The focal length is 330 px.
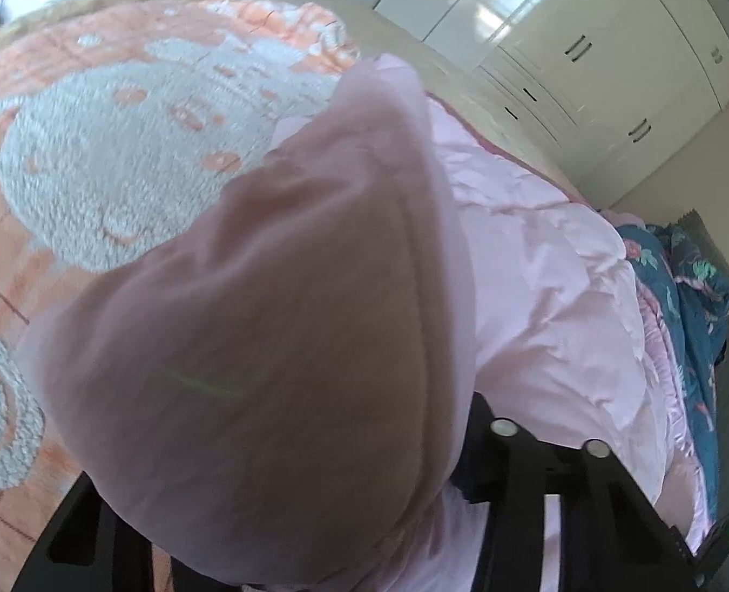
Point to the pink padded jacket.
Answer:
[544, 286]

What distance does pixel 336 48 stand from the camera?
31.9 centimetres

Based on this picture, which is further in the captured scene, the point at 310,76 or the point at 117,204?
the point at 310,76

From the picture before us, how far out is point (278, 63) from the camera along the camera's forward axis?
10.92 inches

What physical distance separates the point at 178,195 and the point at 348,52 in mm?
316

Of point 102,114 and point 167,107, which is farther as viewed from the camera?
point 167,107

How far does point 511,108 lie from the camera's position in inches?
74.69

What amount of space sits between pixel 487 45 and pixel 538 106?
556 millimetres

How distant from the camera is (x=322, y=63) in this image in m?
0.32

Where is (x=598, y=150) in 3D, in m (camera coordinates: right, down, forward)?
(1.781, -1.074, 1.878)

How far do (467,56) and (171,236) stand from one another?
7.695 ft

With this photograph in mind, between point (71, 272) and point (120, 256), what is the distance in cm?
2.6

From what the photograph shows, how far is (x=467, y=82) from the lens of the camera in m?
0.96

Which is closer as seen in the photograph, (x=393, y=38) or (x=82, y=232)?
(x=82, y=232)

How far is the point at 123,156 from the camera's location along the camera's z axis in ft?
0.45

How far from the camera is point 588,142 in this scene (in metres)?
1.86

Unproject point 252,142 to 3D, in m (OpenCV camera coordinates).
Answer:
(-0.077, -0.106, 0.204)

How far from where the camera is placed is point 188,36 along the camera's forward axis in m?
0.21
